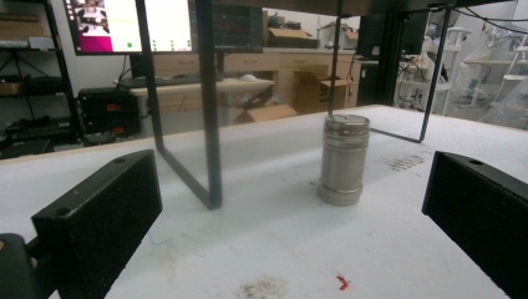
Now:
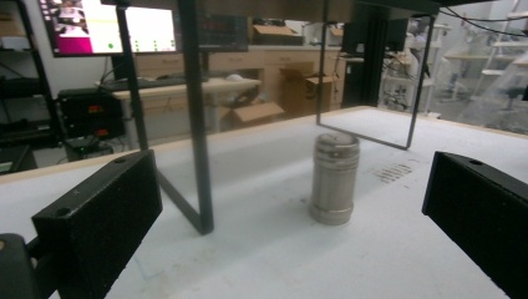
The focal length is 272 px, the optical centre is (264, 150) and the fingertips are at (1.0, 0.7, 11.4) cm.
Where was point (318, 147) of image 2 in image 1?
[327, 126]
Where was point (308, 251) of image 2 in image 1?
[315, 227]
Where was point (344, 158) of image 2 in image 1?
[354, 136]
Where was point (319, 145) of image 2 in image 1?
[328, 123]
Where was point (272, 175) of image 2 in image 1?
[282, 161]
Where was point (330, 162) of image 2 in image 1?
[339, 140]
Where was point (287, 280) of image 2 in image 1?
[292, 252]
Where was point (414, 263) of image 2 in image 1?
[423, 242]
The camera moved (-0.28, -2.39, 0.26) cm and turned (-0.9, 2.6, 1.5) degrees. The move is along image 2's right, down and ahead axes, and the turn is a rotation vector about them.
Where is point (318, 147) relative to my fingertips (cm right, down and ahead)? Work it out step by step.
Same point in image 1: (327, 126)
Lens distortion: small
Corrected for the turn = (327, 126) rotated by (0.9, -2.6, -1.5) degrees = (314, 120)
Parallax in y = 120 - 147 = -27 px
Pixels from centre = 120 - 150 = -30 px
Depth = (focal length * move down - pixels from centre * move ahead) / parallax = (272 * (-2.39) - (-30) * 0.26) / (-27) = (-650.08 - (-7.8)) / (-27) = -642.28 / (-27) = 23.8 cm
Right of the camera = (x - centre x) * depth / focal length = (318 - 264) * 23.8 / 272 = 4.7 cm
Down from the camera = (y - centre y) * depth / focal length = (147 - 150) * 23.8 / 272 = -0.3 cm
From the fingertips = (right, down, depth) - fingertips = (4.7, -0.3, 23.8) - (1.0, 0.7, 11.4) = (3.7, -1.0, 12.4) cm
Would the fingertips close on that exact spot? no
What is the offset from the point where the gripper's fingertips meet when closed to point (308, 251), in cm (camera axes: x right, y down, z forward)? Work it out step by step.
Same point in image 1: (315, 227)
Lens distortion: small
Corrected for the turn = (315, 227) rotated by (0.9, -2.6, -1.5) degrees = (304, 221)
Parallax in y = 221 - 251 = -30 px
Pixels from centre = 221 - 150 = 71 px
Depth = (focal length * move down - pixels from centre * move ahead) / parallax = (272 * (-2.39) - 71 * 0.26) / (-30) = (-650.08 - 18.46) / (-30) = -668.54 / (-30) = 22.3 cm
Right of the camera = (x - centre x) * depth / focal length = (308 - 264) * 22.3 / 272 = 3.6 cm
Down from the camera = (y - centre y) * depth / focal length = (251 - 150) * 22.3 / 272 = 8.3 cm
From the fingertips = (right, down, depth) - fingertips = (3.6, 8.3, 22.3) - (1.0, 0.7, 11.4) = (2.6, 7.6, 10.9) cm
Would the fingertips close on that exact spot? no
